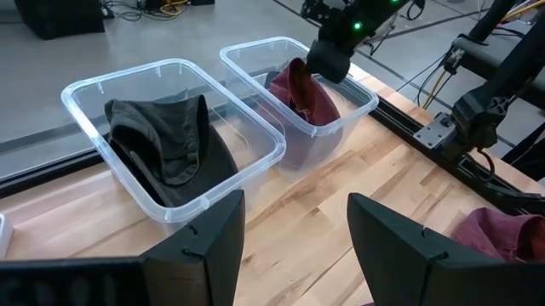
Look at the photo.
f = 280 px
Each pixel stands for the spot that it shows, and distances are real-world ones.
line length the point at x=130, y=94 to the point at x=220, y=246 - 41.2 cm
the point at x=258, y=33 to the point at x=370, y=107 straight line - 286.6 cm
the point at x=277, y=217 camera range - 45.3 cm
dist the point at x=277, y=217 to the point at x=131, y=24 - 288.0 cm
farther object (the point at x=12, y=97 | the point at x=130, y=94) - the point at x=12, y=97
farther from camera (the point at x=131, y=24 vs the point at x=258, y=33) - the point at x=258, y=33
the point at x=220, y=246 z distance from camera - 7.0 cm
